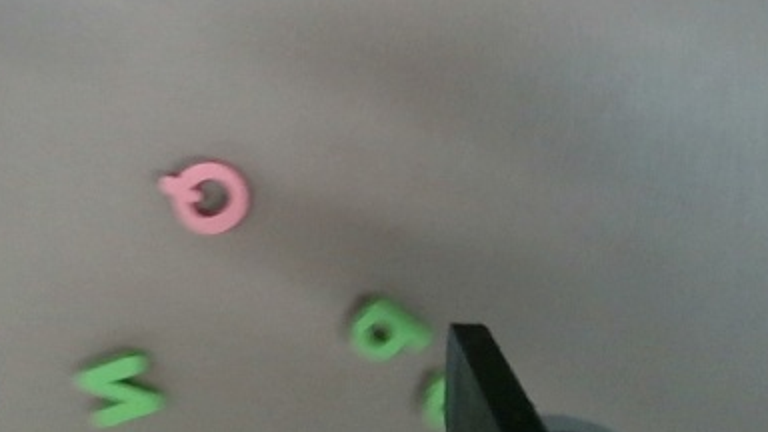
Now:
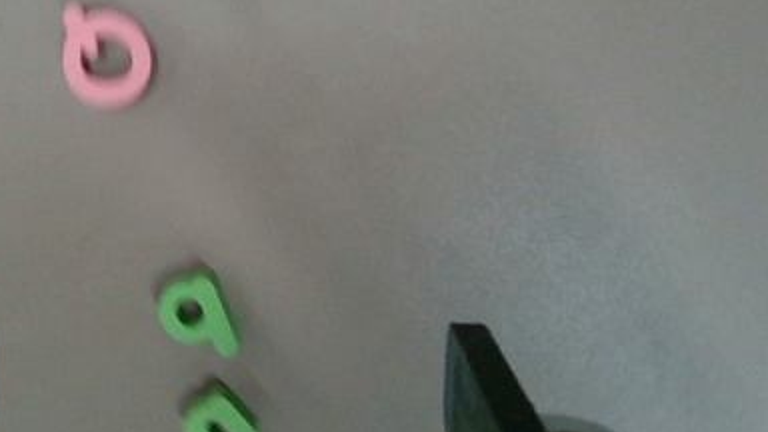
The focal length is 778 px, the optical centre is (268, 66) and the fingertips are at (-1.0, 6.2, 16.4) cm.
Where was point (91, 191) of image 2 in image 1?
[257, 292]
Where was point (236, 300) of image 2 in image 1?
[409, 303]
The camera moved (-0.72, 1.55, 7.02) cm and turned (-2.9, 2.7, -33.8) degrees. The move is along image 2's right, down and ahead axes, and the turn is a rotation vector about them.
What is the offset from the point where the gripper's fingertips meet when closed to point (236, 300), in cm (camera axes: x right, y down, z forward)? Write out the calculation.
Same point in image 1: (409, 303)
Lens distortion: small, but there's too little parallax to triangulate reliably
Depth by eye ≈ 29.9 cm
Right of the camera = (x - centre x) · depth / focal length = (236 - 268) · 29.9 / 778 = -1.2 cm
Down from the camera = (y - centre y) · depth / focal length = (300 - 66) · 29.9 / 778 = 9.0 cm
From the fingertips = (right, down, depth) - fingertips = (-1.2, 9.0, 29.9) - (-1.0, 6.2, 16.4) = (-0.2, 2.8, 13.5) cm
Between the fingers? no
